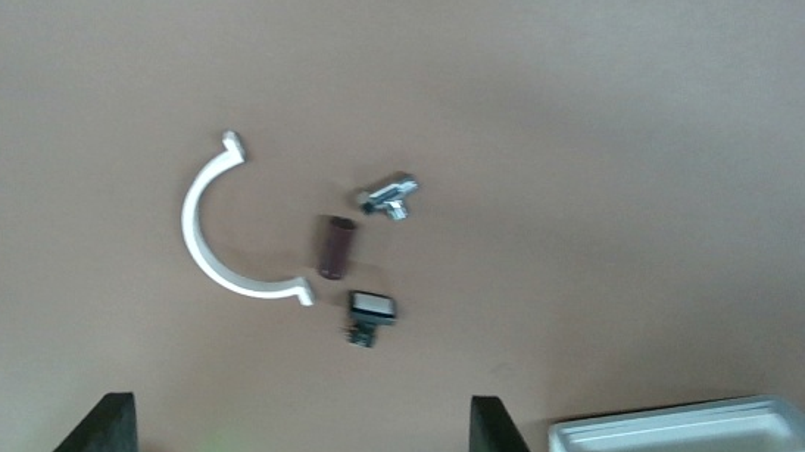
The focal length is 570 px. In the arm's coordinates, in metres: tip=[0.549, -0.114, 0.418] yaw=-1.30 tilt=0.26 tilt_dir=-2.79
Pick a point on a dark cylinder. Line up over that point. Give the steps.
Dark cylinder: at (331, 265)
Spot straight below the gripper: (318, 129)
Error right in the image ≈ 0.010 m
Error up in the image ≈ -0.140 m
Image right, in the arm's axes = (cos(yaw), sin(yaw)) = (cos(-1.30), sin(-1.30)) = (0.267, -0.964)
Image up, in the arm's axes = (-sin(yaw), cos(yaw)) = (0.964, 0.267)
Move = error right · image right + error up · image up = 0.010 · (0.267, -0.964) + (-0.140) · (0.964, 0.267) = (-0.132, -0.047) m
Goal = tip + move = (0.549, -0.114) + (-0.132, -0.047) = (0.417, -0.161) m
Distance to move = √((-0.132)² + (-0.047)²) = 0.140 m
Lined up before the move (within 0.02 m)? 0.140 ≥ 0.02, so no
